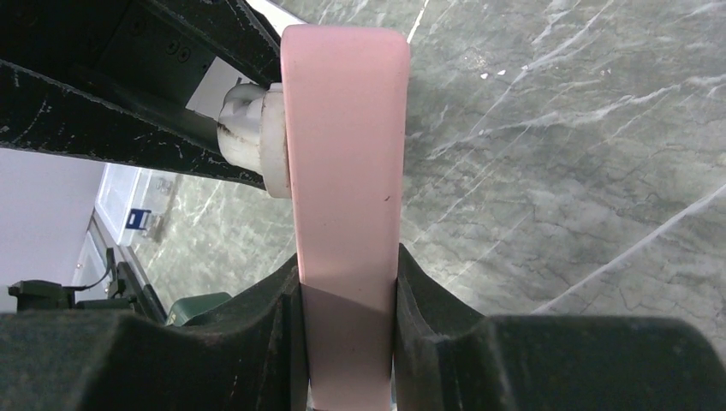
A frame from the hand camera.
[request] Which is nearer in depth, pixel (707, 333) or pixel (687, 109)? Reply in plain English.
[reply] For pixel (707, 333) versus pixel (687, 109), closer to the camera is pixel (707, 333).
[request] Which is nearer in depth, pixel (424, 170) or pixel (48, 104)? Reply in plain English.
[reply] For pixel (424, 170) versus pixel (48, 104), closer to the camera is pixel (48, 104).
[request] Which is nearer in depth, pixel (26, 100) or pixel (671, 95)? Reply in plain English.
[reply] For pixel (26, 100) versus pixel (671, 95), closer to the camera is pixel (26, 100).
[request] How far is pixel (671, 95) located from pixel (707, 333), in cm? Reply in plain English.
[reply] The real-world distance between pixel (671, 95) and pixel (707, 333) is approximately 18.4 cm.
[request] distance from camera to pixel (5, 202), in cm? Reply in plain English.
[reply] Pixel (5, 202) is at a depth of 58.1 cm.
